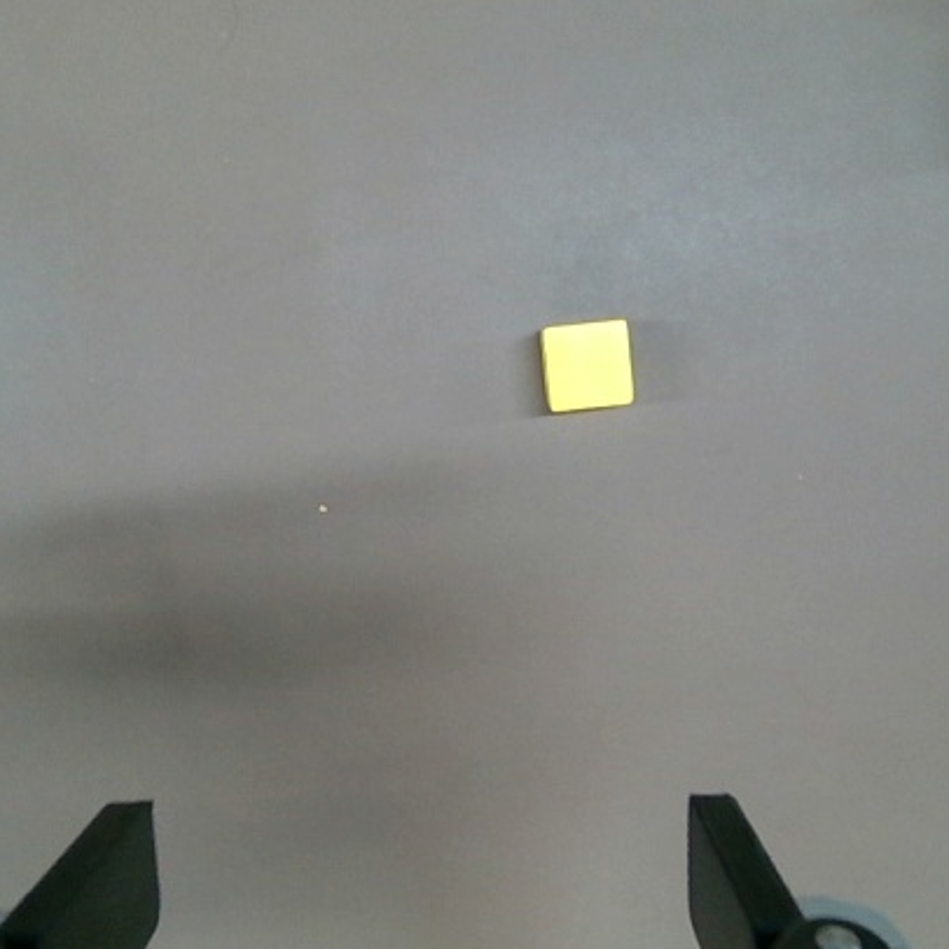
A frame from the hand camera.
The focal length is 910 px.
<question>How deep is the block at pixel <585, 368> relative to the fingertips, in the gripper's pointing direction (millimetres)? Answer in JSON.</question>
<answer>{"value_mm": 377}</answer>
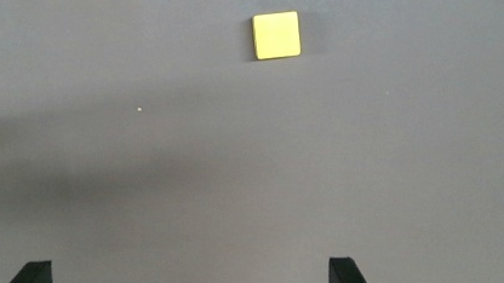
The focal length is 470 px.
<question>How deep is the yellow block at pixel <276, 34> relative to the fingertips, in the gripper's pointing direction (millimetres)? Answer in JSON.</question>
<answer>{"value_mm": 377}</answer>
